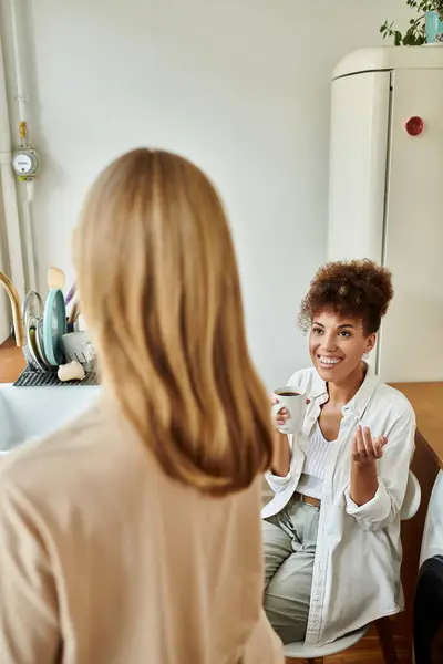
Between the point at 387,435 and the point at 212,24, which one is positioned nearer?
the point at 387,435

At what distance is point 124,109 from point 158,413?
1.74 m

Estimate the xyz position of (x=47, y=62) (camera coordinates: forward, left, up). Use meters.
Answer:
(2.07, 0.58, 0.89)

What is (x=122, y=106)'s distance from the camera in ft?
6.93

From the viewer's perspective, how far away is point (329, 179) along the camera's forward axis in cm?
214

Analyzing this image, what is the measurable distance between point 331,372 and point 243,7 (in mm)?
1310

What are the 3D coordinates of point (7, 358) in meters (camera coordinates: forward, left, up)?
(2.05, 0.70, -0.09)

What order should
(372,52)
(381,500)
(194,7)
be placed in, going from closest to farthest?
(381,500) < (372,52) < (194,7)

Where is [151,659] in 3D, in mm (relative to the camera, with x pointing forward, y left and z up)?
(667, 75, -350)

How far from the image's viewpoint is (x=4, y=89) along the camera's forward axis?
2061mm

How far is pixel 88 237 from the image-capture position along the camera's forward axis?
604mm

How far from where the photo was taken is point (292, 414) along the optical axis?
1.35 m

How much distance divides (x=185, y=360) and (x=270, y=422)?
163mm

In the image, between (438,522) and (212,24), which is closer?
(438,522)

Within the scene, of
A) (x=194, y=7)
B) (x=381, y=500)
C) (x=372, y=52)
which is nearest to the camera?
(x=381, y=500)

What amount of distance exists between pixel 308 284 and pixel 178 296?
5.71ft

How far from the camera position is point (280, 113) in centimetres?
215

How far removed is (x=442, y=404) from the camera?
168 cm

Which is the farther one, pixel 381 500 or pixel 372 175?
pixel 372 175

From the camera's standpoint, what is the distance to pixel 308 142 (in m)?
2.18

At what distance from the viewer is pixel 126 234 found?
0.59m

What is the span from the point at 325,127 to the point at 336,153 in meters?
0.24

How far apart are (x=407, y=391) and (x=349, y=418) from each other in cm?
36
